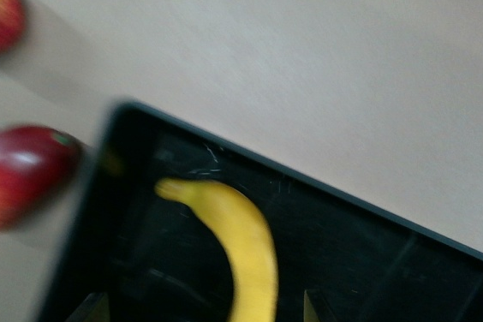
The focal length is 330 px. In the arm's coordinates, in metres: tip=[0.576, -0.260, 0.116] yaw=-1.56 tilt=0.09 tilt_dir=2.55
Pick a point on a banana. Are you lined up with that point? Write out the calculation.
Banana: pixel (244, 264)
Spot straight below the gripper: (222, 236)
Gap right in the picture ≈ 0.017 m
Gap up in the picture ≈ -0.021 m
Picture right, in the arm's axes = (cos(yaw), sin(yaw)) = (cos(-1.56), sin(-1.56)) = (0.011, -1.000)
Picture up, in the arm's axes = (-sin(yaw), cos(yaw)) = (1.000, 0.011)
Move = gap right × picture right + gap up × picture up = 0.017 × (0.011, -1.000) + (-0.021) × (1.000, 0.011) = (-0.021, -0.017) m
Goal = tip + move = (0.576, -0.260) + (-0.021, -0.017) = (0.555, -0.277) m
Distance to move = √((-0.021)² + (-0.017)²) = 0.027 m
Lined up (within 0.02 m)? 0.027 ≥ 0.02, so no
